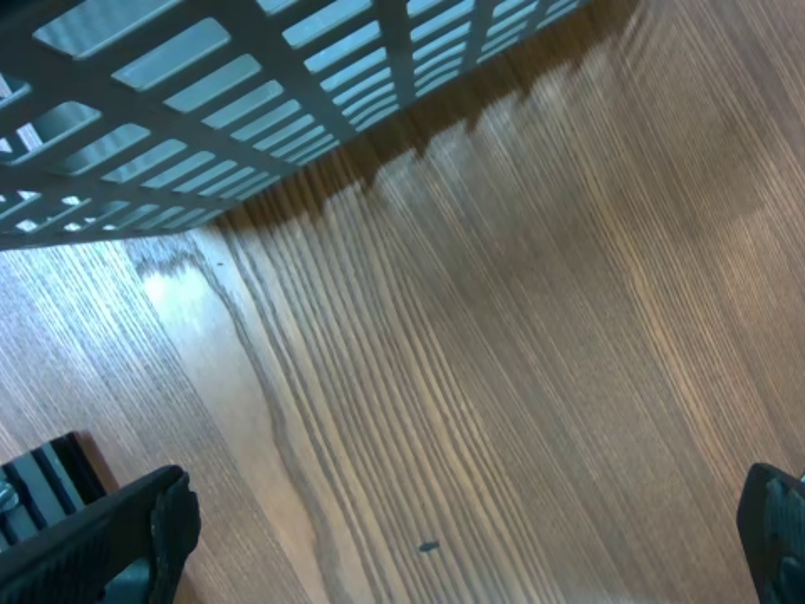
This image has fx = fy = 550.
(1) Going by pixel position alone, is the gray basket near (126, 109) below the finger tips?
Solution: No.
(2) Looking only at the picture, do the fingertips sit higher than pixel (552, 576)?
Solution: Yes.
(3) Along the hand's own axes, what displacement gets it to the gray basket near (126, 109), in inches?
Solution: Left: 3.4 inches, up: 2.2 inches, forward: 2.9 inches.
